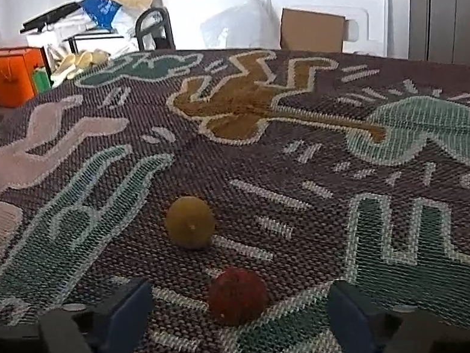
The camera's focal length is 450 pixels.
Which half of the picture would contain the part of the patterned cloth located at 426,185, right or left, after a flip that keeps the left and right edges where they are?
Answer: Right
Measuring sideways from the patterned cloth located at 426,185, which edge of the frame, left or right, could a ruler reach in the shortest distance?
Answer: Right
